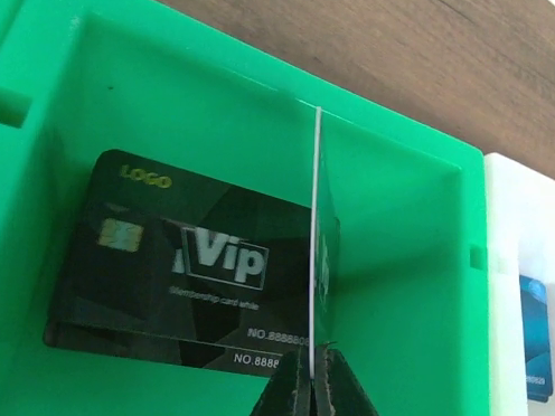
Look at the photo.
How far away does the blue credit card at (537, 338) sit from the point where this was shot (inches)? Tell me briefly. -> From the lens, the blue credit card at (537, 338) is about 7.8 in away.
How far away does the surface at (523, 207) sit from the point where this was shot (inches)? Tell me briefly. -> From the lens, the surface at (523, 207) is about 5.6 in away.
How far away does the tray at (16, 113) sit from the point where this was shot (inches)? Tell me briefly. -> From the lens, the tray at (16, 113) is about 3.2 in away.
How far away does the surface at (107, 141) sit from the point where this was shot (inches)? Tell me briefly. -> From the lens, the surface at (107, 141) is about 5.3 in away.
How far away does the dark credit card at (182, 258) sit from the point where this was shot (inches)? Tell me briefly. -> From the lens, the dark credit card at (182, 258) is about 5.5 in away.
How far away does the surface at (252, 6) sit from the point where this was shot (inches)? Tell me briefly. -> From the lens, the surface at (252, 6) is about 8.3 in away.
